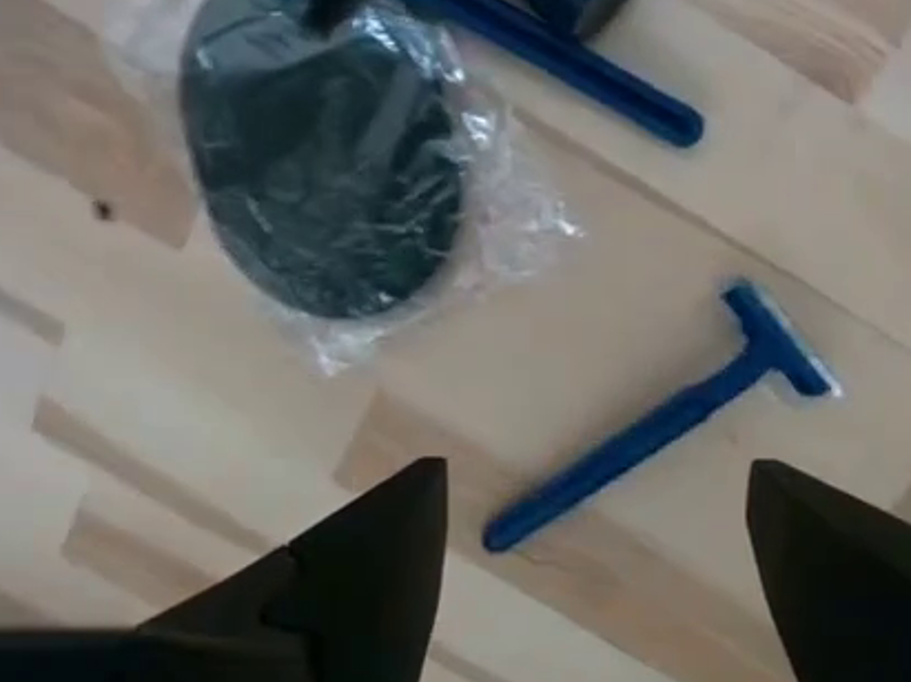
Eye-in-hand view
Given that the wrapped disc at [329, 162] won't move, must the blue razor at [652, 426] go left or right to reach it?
left
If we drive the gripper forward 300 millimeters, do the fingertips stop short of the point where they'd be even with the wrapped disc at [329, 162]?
no
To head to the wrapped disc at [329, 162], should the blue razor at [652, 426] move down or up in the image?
up
